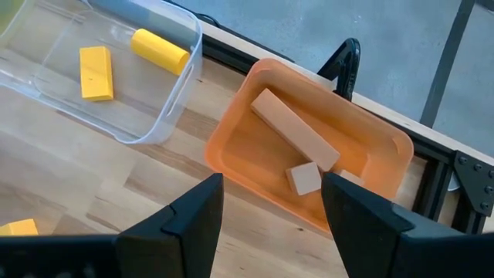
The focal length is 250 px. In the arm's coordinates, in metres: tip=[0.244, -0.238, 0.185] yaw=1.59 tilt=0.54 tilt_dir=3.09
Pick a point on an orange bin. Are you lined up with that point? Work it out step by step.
Orange bin: pixel (231, 147)
Spot straight below the gripper: (254, 184)
Gap right in the image ≈ -0.028 m
Gap up in the image ≈ 0.045 m
Image right, in the arm's axes = (cos(yaw), sin(yaw)) = (cos(1.59), sin(1.59)) = (-0.019, 1.000)
Image up, in the arm's axes = (-sin(yaw), cos(yaw)) = (-1.000, -0.019)
Move = gap right * image right + gap up * image up = -0.028 * (-0.019, 1.000) + 0.045 * (-1.000, -0.019) = (-0.044, -0.029) m
Target = tip + move = (0.244, -0.238) + (-0.044, -0.029) = (0.200, -0.267) m
Length of the move = sqrt((-0.044)^2 + (-0.029)^2) = 0.053 m
Lined up (within 0.02 m)? 0.053 >= 0.02, so no
